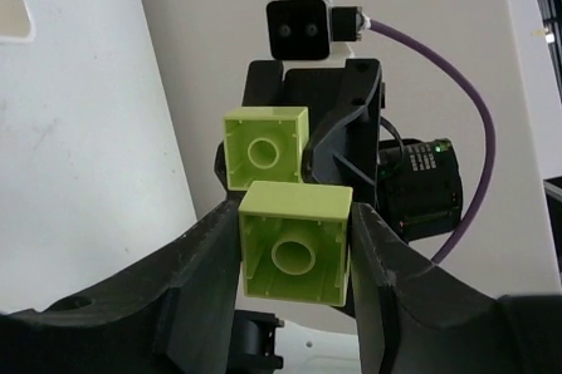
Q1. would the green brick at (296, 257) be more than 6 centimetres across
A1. no

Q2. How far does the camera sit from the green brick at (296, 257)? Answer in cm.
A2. 13.9

